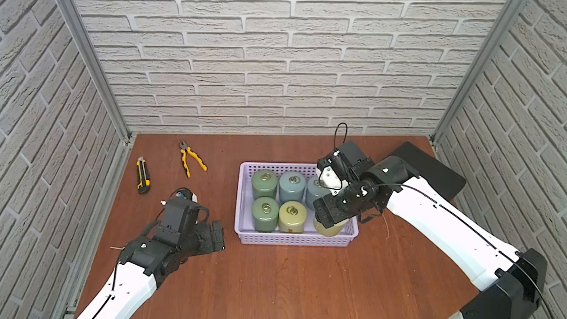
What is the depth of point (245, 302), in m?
0.85
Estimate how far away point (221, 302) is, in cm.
85.2
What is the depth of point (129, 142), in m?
1.24
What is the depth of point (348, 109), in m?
1.18
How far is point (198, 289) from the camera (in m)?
0.88
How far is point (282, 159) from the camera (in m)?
1.16
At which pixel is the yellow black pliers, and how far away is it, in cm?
(185, 149), 116.3 cm
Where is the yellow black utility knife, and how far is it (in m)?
(143, 184), 1.068 m
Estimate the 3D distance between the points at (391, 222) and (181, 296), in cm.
64.5
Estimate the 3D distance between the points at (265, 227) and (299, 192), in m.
0.15
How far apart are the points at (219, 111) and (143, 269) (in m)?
0.76
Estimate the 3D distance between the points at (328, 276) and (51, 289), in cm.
73.4
